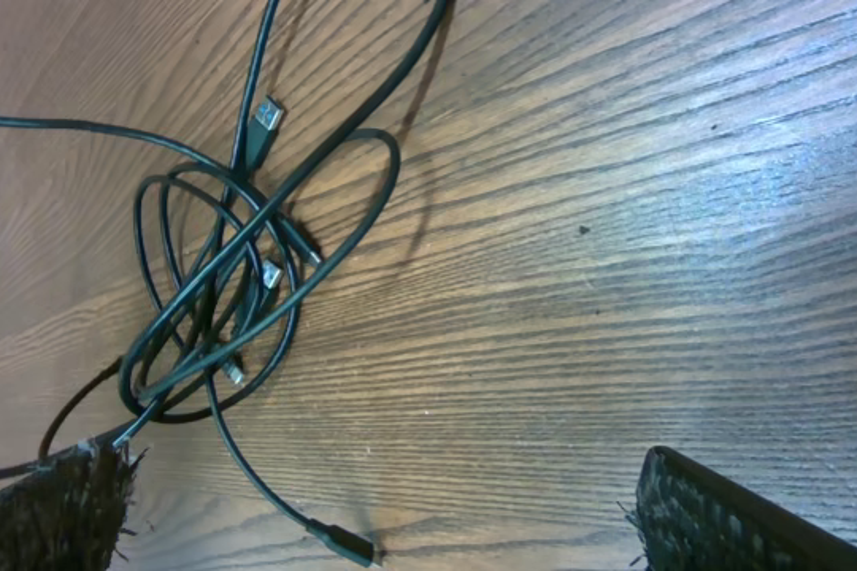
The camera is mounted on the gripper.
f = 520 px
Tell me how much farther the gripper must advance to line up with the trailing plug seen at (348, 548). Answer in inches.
4.1 in

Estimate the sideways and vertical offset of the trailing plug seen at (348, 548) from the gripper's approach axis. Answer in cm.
left 2.1 cm, then down 15.3 cm

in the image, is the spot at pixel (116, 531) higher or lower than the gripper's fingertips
lower

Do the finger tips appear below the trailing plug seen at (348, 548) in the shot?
no

